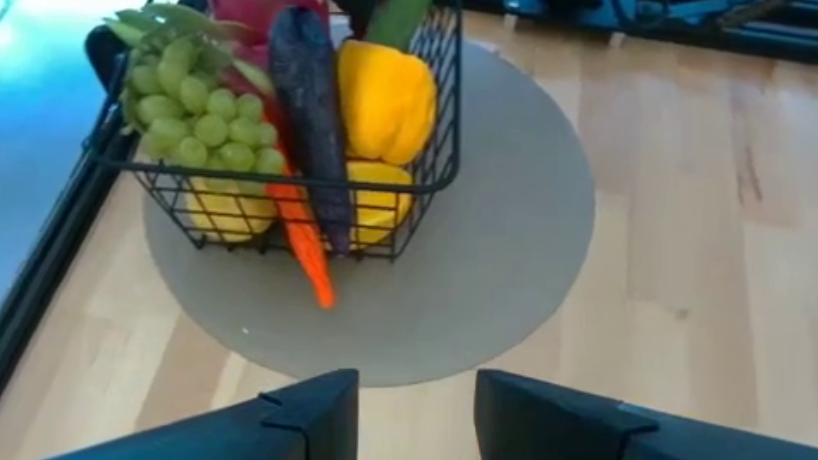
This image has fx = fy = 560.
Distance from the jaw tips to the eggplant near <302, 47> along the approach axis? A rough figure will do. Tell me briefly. Estimated 304 millimeters.
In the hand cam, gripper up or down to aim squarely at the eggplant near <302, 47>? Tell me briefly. Go up.
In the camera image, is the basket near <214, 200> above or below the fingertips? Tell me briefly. The basket near <214, 200> appears above the fingertips in the camera image.
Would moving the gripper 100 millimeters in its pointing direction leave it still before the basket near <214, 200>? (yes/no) yes
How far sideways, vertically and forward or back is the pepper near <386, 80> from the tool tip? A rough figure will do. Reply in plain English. 0 millimeters left, 67 millimeters up and 304 millimeters forward in the gripper frame.
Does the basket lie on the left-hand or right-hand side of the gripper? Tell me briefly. Going by the photo, left.
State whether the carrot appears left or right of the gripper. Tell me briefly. The carrot? left.
